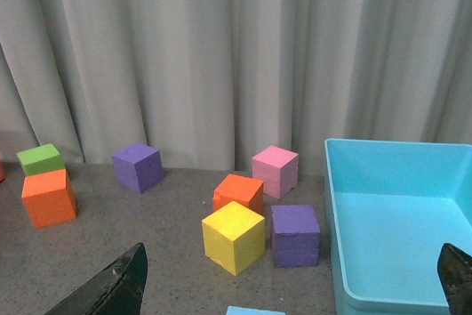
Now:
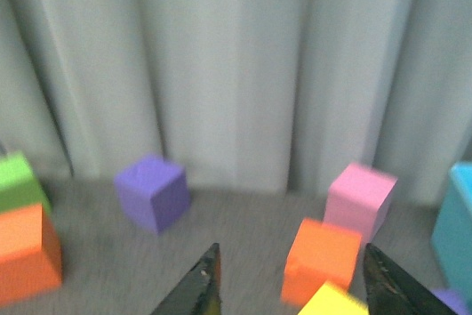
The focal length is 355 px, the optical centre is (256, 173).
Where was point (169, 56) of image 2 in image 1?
[150, 77]
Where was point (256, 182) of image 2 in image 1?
[211, 163]
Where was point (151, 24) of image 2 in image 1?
[138, 57]
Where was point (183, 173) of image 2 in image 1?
[158, 152]
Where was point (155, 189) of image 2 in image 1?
[138, 160]
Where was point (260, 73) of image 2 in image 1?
[206, 85]
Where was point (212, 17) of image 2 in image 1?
[175, 52]
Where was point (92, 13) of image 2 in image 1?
[102, 50]
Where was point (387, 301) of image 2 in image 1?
on the gripper
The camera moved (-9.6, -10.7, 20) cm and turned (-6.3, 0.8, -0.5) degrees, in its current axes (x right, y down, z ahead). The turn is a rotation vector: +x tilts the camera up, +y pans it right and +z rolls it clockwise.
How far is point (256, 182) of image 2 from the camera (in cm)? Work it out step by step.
Same point in image 1: (211, 163)
Lens distortion: small
With the camera's turn undone = (211, 163) rotated by (6.3, -0.8, 0.5) degrees = (206, 123)
Parallax in y = 123 - 182 = -59 px
Pixels from centre = 123 - 173 = -50 px
Depth = (focal length * move down - pixels from centre * move ahead) / parallax = (355 * (-10.7) - (-50) * 20) / (-59) = (-3798.5 - (-1000)) / (-59) = -2798.5 / (-59) = 47.4 cm
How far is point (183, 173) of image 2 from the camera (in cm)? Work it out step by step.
Same point in image 1: (158, 152)
Lens distortion: small
With the camera's turn undone = (158, 152) rotated by (6.3, -0.8, 0.5) degrees = (152, 111)
Parallax in y = 111 - 173 = -62 px
Pixels from centre = 111 - 173 = -62 px
Depth = (focal length * move down - pixels from centre * move ahead) / parallax = (355 * (-10.7) - (-62) * 20) / (-62) = (-3798.5 - (-1240)) / (-62) = -2558.5 / (-62) = 41.3 cm
